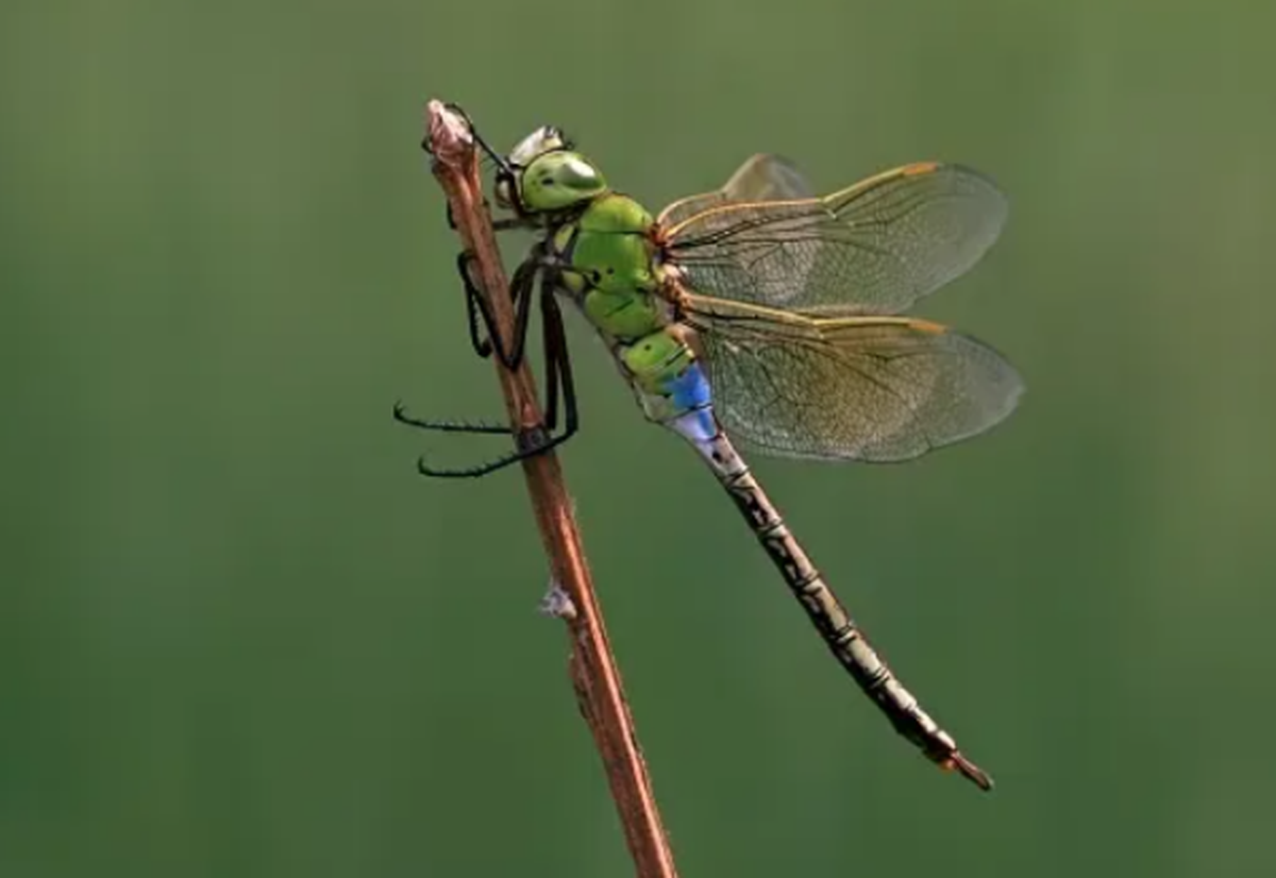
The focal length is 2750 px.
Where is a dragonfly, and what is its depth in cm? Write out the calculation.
Location: (760, 336)
Endpoints: (473, 132), (945, 445)
Size in the image = √((945 - 473)² + (445 - 132)²) = 566 px
True size ≈ 5.1 cm
Depth = focal length · true size / size in the image = 2750 · 5.1 / 566 = 24.8 cm
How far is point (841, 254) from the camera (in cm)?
25.4
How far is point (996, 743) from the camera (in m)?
0.323
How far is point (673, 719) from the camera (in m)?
0.315
